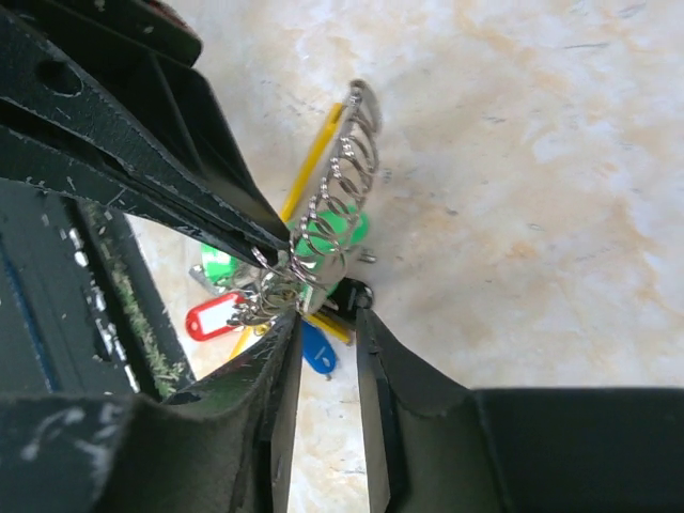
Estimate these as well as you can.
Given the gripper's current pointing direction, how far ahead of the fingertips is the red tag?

5.9 centimeters

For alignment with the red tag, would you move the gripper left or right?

Left

